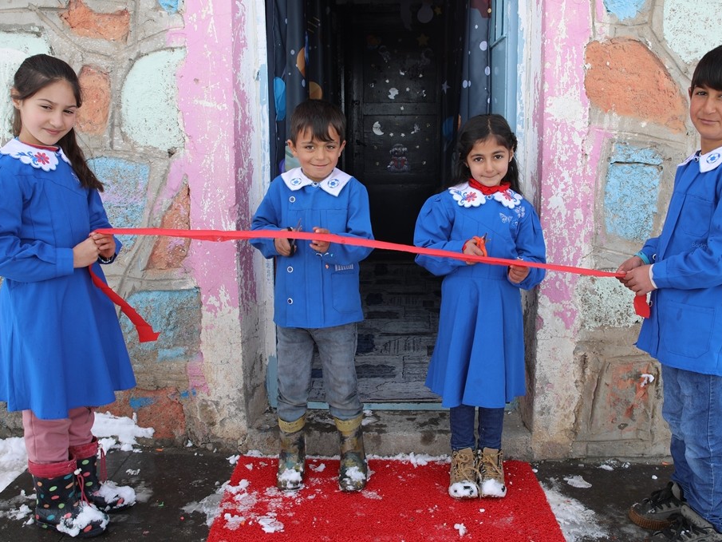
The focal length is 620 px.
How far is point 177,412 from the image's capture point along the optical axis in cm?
283

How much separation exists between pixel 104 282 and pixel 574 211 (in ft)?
6.01

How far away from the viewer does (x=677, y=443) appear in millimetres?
2119

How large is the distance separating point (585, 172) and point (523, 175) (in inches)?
11.0

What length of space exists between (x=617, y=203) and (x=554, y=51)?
2.21ft

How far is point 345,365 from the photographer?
2429 mm

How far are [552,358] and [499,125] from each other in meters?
1.03

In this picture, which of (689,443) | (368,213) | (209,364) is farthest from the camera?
(209,364)

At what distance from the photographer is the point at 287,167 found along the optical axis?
9.86 feet

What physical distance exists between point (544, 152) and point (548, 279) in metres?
0.53

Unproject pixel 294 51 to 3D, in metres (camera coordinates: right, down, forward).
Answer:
(-0.34, -1.13, 3.22)

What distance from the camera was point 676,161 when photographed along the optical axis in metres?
2.48

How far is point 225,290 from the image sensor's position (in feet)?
8.86

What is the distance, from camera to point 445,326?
2.33 meters

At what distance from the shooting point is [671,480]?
7.14 feet

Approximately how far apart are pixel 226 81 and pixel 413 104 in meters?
5.03

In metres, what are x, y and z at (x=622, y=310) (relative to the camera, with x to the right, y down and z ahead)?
(1.12, 0.17, 2.57)

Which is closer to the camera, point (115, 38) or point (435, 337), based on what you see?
point (115, 38)

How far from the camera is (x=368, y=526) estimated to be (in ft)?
7.21

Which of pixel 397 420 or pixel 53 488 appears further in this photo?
pixel 397 420

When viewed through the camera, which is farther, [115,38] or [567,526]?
[115,38]

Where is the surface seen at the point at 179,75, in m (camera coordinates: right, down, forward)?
(-0.75, -0.81, 2.61)

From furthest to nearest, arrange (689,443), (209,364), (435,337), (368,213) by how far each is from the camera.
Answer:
(435,337) → (209,364) → (368,213) → (689,443)
